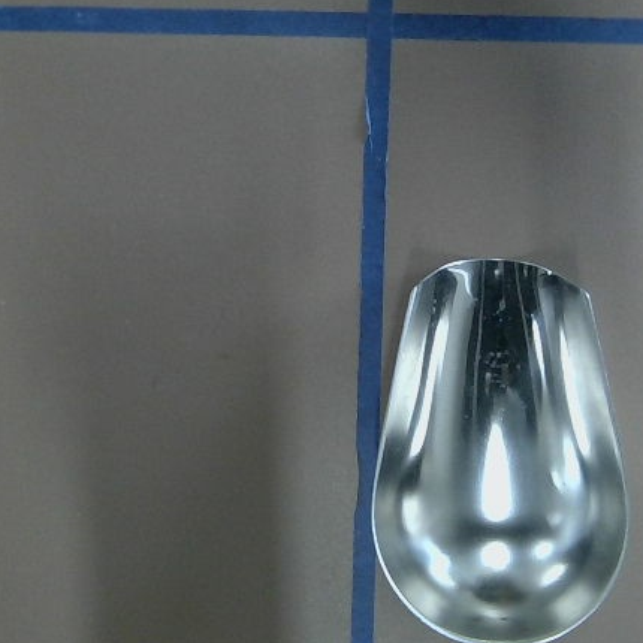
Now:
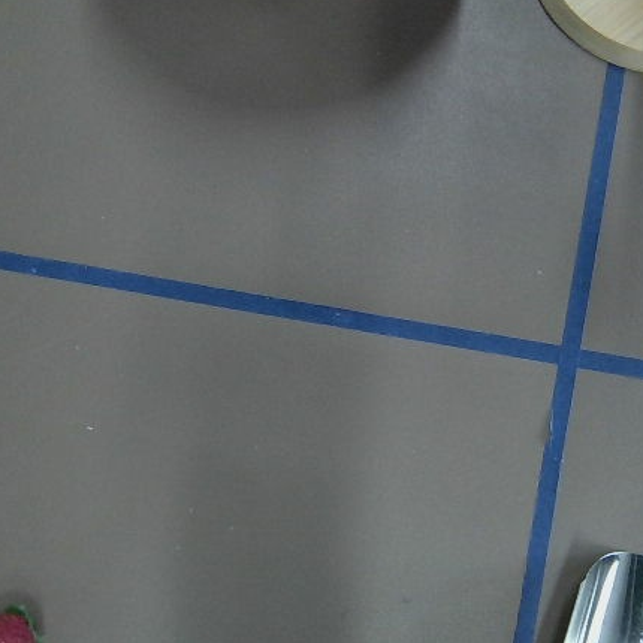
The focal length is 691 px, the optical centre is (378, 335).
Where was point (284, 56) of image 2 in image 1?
out of view
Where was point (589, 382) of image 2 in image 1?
[409, 54]
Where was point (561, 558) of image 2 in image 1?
[400, 279]
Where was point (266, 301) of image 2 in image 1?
out of view
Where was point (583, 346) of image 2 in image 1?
[396, 9]
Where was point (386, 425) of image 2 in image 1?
[166, 148]
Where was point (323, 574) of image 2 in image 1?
[123, 339]
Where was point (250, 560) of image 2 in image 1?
[34, 334]
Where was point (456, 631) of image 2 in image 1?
[289, 381]
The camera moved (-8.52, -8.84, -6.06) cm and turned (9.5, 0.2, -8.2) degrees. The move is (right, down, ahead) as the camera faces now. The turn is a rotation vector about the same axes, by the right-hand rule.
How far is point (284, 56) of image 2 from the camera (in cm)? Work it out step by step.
In image 1: out of view, so can't triangulate
Estimated depth ≈ 37.2 cm
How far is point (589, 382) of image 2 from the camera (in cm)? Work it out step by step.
In image 1: (409, 54)
Lens distortion: small
Without the rotation = (409, 54) rotated by (-9.5, -0.2, 8.2) degrees = (435, 186)
Parallax in y = 186 − 382 = -196 px
Pixels from centre = 186 − 335 = -149 px
Depth = (focal length × move down − pixels from centre × move ahead) / parallax = (691 × (-8.84) − (-149) × (-6.06)) / (-196) = (-6108.44 − 902.94) / (-196) = -7011.38 / (-196) = 35.8 cm
